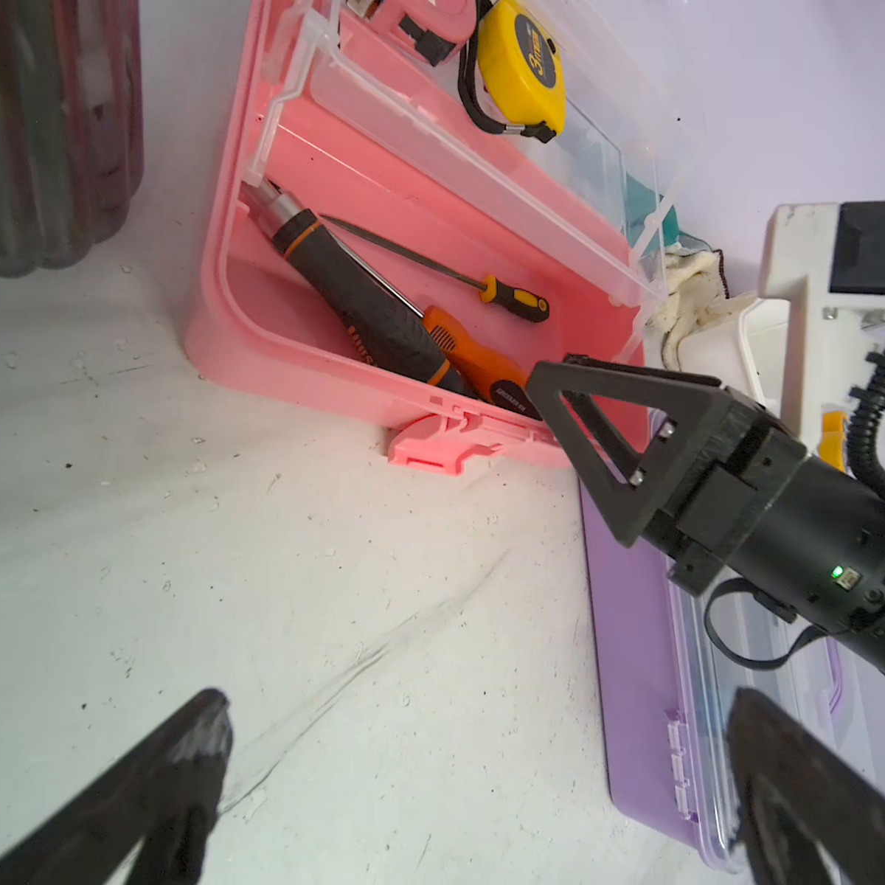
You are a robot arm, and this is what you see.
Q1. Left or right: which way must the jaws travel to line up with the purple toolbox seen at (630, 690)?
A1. Right.

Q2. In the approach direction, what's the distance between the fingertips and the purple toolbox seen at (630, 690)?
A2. ~6.4 in.

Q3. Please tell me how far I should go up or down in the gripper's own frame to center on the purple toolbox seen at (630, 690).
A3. 8.0 in down.

